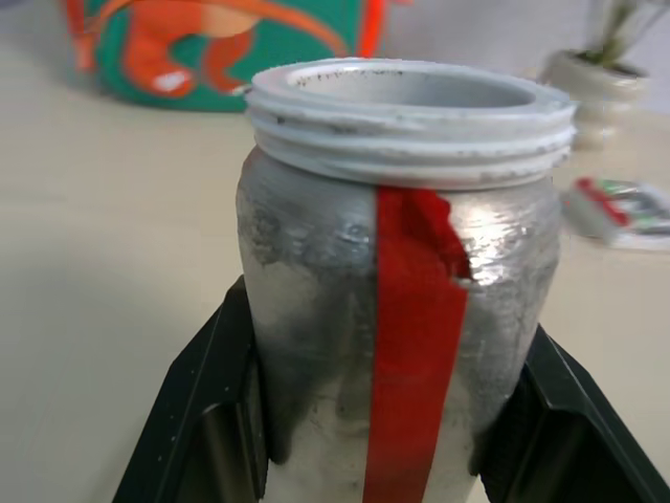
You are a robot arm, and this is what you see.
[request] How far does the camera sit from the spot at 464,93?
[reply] Approx. 0.073 meters
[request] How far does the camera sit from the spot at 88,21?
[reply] Approx. 0.317 meters
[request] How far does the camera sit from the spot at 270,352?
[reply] Approx. 0.063 meters
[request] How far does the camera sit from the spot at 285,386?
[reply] Approx. 0.063 meters
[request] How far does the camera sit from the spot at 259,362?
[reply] Approx. 0.067 meters
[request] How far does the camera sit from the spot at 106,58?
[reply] Approx. 0.318 meters
